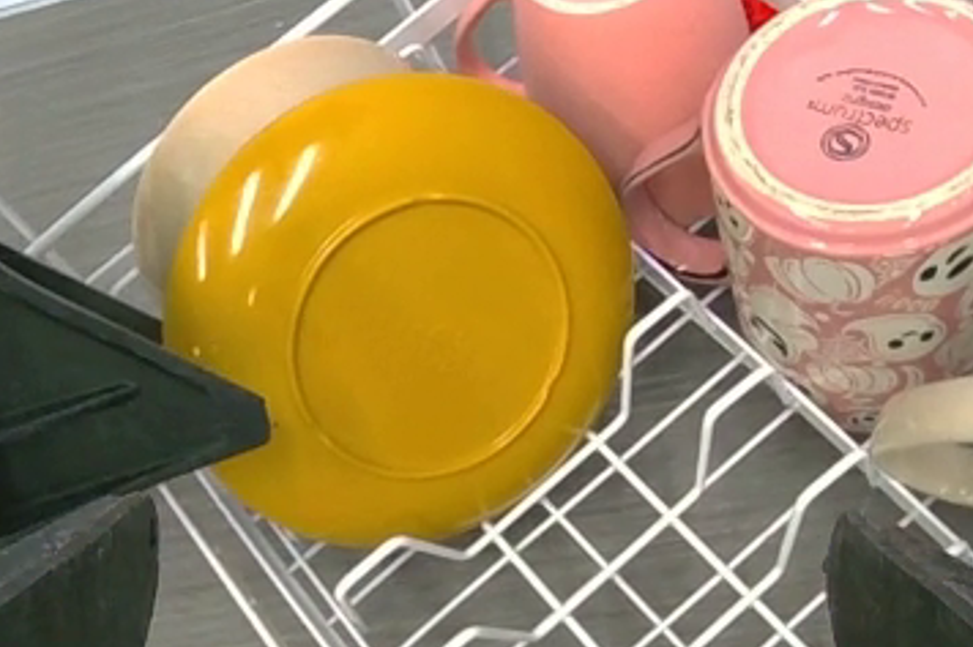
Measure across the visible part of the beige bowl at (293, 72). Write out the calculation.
Physical size ≈ 8.7 cm
Edge pixels: (134, 232), (352, 36)
Size in the image = √((352 - 134)² + (232 - 36)²) = 293 px
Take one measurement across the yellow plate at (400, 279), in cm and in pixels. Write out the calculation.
Physical size ≈ 14.0 cm
Edge pixels: (318, 95), (490, 515)
Size in the image = √((490 - 318)² + (515 - 95)²) = 454 px
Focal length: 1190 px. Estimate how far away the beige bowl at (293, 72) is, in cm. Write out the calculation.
Depth = focal length · physical size / size in the image = 1190 · 8.7 / 293 = 35.3 cm
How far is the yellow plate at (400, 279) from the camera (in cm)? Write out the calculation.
Depth = focal length · physical size / size in the image = 1190 · 14.0 / 454 = 36.7 cm
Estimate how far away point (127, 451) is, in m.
0.277
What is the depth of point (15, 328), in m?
0.259
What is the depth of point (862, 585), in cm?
13.6
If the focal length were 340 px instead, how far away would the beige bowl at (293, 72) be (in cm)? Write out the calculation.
Depth = focal length · physical size / size in the image = 340 · 8.7 / 293 = 10.1 cm
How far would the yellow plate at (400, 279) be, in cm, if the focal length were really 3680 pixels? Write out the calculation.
Depth = focal length · physical size / size in the image = 3680 · 14.0 / 454 = 113.5 cm
